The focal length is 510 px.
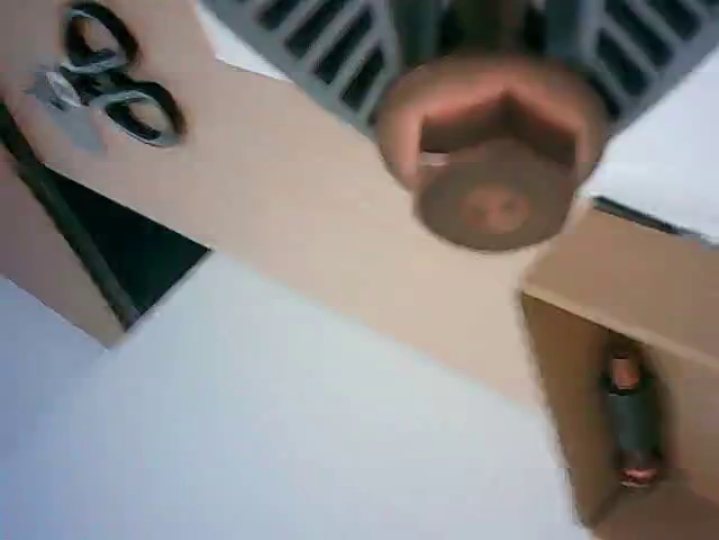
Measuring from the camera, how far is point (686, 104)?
8.4cm

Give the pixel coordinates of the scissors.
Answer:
(114, 91)

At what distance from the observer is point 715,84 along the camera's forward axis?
80 millimetres

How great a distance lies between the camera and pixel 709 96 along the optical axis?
3.21 inches

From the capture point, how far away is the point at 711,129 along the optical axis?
8.4 centimetres

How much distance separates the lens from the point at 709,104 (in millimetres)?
82
